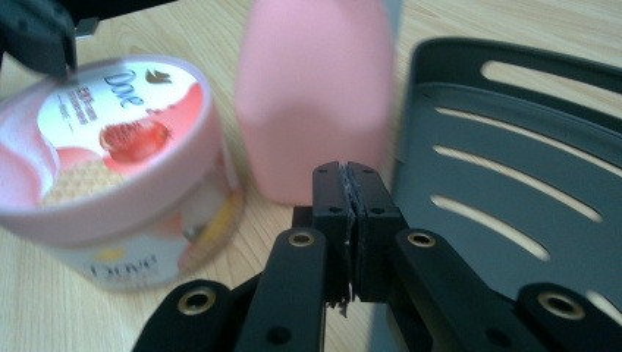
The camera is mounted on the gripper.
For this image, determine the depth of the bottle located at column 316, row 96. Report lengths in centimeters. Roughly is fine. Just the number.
12
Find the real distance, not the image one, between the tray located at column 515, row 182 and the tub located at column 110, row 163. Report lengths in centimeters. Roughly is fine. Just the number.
20
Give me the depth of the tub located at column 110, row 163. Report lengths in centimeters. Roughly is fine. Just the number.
11
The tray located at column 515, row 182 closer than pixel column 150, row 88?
No.
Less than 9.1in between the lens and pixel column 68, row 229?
Yes.
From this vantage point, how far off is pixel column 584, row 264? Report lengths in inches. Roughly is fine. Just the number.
6
